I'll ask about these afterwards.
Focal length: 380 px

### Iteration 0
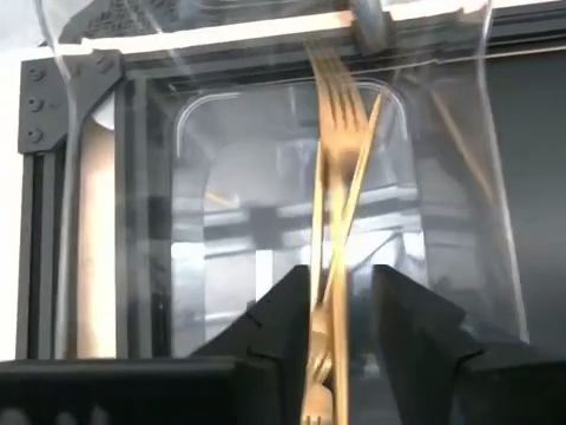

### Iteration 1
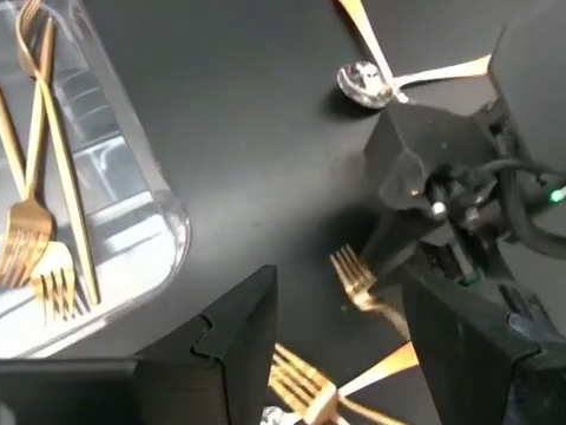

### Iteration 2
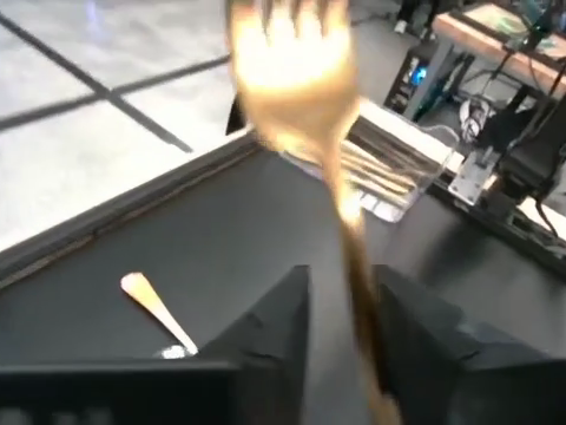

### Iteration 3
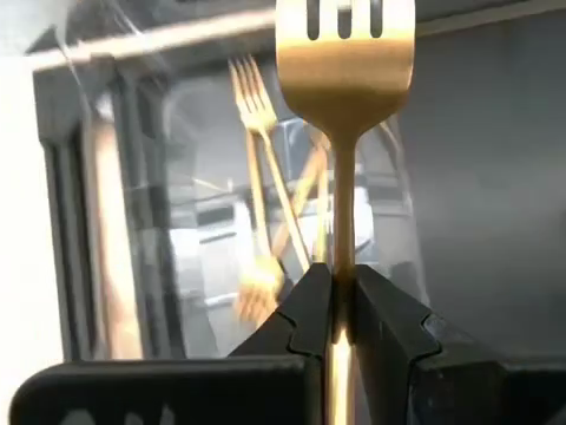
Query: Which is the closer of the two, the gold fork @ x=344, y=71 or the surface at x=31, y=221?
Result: the gold fork @ x=344, y=71
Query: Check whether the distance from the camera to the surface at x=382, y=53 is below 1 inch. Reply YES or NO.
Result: NO
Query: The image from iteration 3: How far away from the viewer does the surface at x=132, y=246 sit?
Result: around 11.5 inches
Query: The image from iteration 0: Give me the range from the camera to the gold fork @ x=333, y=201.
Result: around 8.9 inches
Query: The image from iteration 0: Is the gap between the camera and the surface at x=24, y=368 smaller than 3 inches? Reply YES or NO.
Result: YES
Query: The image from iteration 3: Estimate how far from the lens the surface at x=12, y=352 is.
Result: around 11.6 inches
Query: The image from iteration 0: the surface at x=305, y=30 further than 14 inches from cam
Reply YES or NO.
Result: NO
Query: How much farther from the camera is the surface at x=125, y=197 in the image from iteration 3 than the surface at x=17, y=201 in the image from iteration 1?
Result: 1.7 inches
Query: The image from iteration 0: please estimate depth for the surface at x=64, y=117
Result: around 9.3 inches
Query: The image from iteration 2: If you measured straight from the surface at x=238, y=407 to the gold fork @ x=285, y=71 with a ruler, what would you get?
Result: around 3.5 inches
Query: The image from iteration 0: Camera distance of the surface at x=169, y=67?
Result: around 9.5 inches
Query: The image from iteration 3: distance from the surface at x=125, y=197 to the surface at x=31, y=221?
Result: around 3.1 inches
